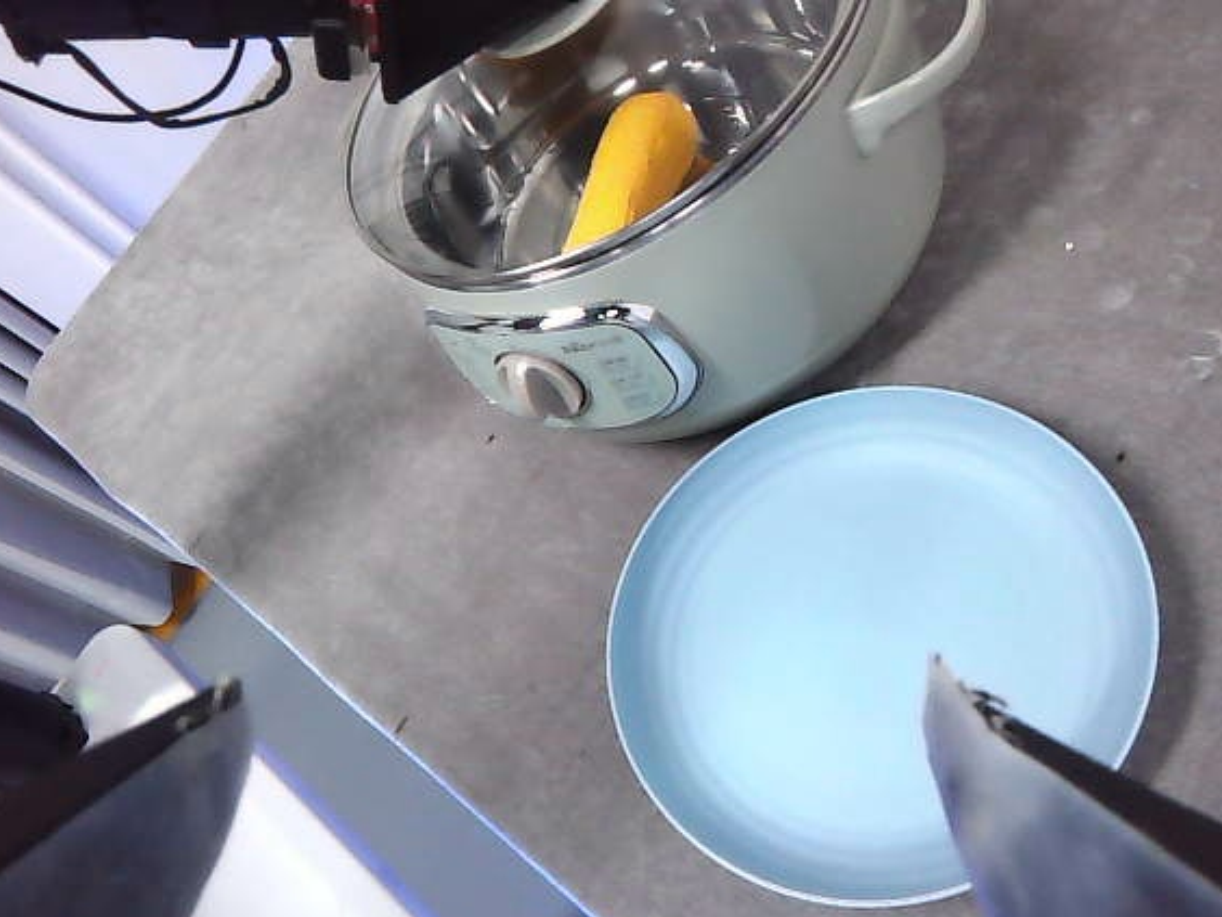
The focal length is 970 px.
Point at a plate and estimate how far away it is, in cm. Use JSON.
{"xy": [878, 530], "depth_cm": 39.3}
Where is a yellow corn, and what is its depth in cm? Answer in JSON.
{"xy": [648, 146], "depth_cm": 44.3}
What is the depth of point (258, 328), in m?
0.679
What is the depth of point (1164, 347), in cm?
37.7
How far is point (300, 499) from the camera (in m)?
0.576
